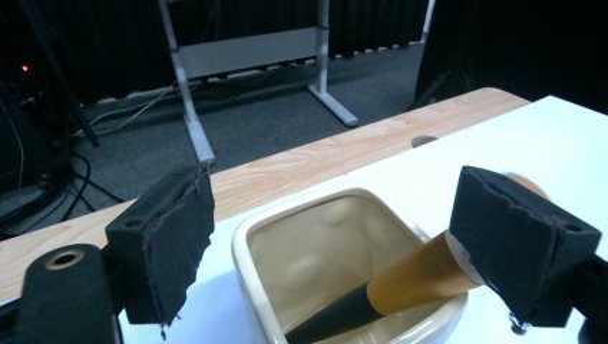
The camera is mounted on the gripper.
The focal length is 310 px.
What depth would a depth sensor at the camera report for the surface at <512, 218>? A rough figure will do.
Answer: 73 mm
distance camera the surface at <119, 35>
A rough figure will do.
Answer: 1642 mm
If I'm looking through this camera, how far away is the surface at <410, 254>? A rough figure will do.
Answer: 127 mm
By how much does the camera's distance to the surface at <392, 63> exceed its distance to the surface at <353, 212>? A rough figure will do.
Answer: 2075 mm
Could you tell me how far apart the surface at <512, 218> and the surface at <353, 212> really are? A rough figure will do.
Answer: 106 mm
